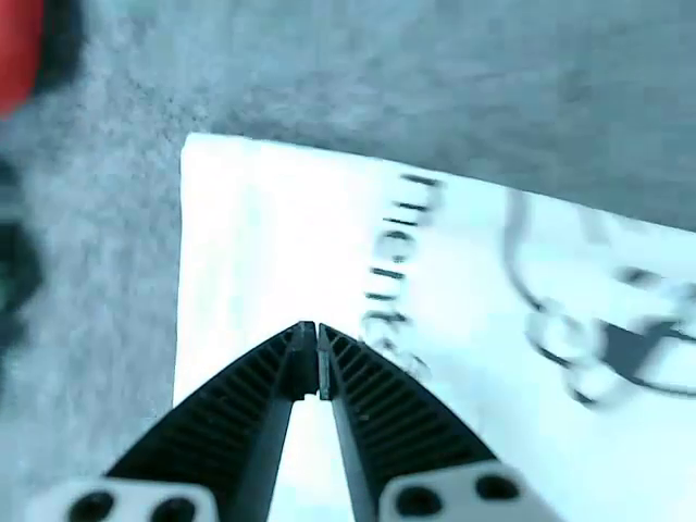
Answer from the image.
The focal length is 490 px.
Tell me the distance from the viewpoint to the red cloth near <20, 15>.
a: 40.4cm
b: 23.1cm
c: 13.1cm
Answer:
c
will need to grip the black lettering near <399, 239>, how wide is it
Answer:
1.1cm
